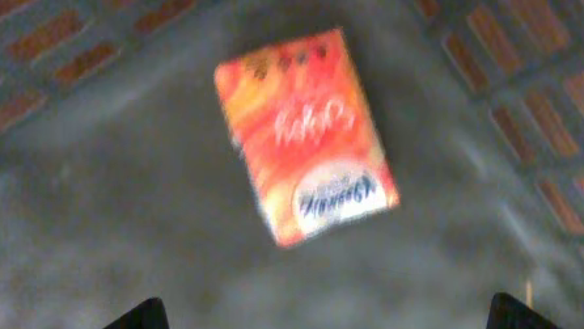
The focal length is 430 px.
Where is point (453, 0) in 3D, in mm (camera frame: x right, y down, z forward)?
(62, -63, 158)

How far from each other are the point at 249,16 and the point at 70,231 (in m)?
0.124

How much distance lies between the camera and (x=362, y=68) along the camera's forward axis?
190mm

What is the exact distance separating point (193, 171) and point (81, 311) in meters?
0.079

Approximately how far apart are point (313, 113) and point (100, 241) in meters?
0.112

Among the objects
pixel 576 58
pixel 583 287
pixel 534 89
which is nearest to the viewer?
pixel 576 58

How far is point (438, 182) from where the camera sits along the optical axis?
18.7cm

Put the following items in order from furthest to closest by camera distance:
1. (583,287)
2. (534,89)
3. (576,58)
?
1. (583,287)
2. (534,89)
3. (576,58)

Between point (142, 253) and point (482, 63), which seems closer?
point (482, 63)

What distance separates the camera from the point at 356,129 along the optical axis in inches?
6.37

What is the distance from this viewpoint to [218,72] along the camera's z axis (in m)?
0.167

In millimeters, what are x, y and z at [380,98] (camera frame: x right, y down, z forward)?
(40, -29, 189)

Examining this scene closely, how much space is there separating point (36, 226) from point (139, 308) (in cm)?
13.7

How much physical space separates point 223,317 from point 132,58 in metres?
0.119

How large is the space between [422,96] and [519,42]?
55 millimetres

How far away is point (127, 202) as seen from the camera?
195 mm

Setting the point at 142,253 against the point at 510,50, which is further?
the point at 142,253

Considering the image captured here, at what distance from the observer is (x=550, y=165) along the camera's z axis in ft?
0.506

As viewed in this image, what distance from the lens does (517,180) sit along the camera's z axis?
0.582 feet

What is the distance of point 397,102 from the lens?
0.189 meters

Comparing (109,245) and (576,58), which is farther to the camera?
(109,245)

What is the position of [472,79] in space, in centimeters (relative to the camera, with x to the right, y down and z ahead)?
(7.5, -3.5, 17.0)

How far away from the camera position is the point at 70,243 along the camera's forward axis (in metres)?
0.196
